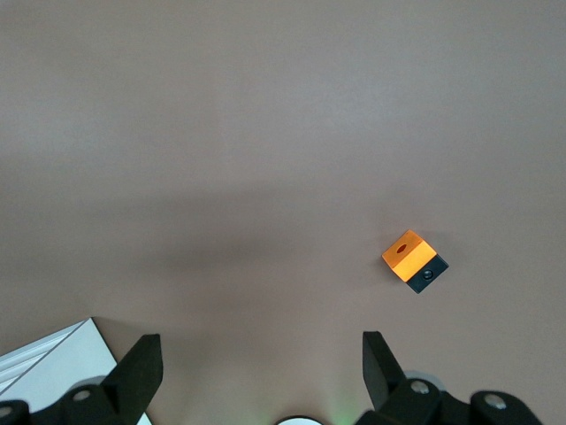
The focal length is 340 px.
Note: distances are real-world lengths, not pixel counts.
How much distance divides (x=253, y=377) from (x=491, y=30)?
77.4 cm

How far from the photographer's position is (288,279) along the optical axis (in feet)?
2.166

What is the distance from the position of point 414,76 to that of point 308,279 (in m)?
0.407

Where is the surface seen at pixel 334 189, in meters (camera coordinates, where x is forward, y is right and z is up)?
(0.621, 0.090, 0.043)

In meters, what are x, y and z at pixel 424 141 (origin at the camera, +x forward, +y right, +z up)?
(0.599, 0.244, 0.128)

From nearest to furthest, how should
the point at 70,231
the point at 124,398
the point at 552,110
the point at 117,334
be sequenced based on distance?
the point at 124,398
the point at 552,110
the point at 70,231
the point at 117,334

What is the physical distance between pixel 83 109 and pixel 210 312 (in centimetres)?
44.4

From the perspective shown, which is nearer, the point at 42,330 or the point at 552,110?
the point at 552,110

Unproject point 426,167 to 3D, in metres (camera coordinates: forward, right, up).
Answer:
(0.609, 0.252, 0.082)

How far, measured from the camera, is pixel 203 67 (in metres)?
0.583

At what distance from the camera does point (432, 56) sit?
56.9cm

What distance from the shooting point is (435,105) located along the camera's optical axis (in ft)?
1.922

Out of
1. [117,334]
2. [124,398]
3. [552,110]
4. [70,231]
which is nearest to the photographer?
[124,398]

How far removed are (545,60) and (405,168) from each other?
283mm

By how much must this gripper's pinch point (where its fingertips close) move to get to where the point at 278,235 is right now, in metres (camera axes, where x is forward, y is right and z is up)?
(0.479, -0.002, 0.020)

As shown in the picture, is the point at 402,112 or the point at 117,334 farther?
the point at 117,334

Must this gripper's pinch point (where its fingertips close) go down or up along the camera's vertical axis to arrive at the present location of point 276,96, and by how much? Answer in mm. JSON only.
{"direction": "up", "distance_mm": 261}

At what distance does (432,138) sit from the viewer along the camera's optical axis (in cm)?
59.8

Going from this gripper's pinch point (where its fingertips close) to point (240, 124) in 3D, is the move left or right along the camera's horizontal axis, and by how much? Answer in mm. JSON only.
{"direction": "left", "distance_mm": 67}

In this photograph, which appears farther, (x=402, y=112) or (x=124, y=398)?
(x=402, y=112)

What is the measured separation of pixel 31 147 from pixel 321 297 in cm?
60.8

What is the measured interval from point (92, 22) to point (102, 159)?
0.754 ft

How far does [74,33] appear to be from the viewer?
57.8 cm

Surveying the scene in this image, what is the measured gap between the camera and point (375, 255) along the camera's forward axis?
0.646m

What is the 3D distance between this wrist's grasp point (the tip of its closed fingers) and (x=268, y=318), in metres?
0.536

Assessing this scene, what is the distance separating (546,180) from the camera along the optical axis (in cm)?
60.6

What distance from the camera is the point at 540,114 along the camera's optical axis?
583 mm
